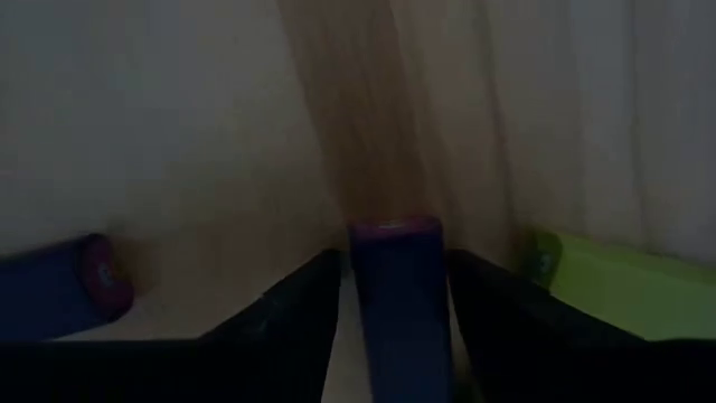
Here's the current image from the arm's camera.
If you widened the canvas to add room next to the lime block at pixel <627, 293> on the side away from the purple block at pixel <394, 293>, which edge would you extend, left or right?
right

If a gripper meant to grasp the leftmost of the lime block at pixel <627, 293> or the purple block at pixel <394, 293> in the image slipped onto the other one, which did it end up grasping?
the lime block

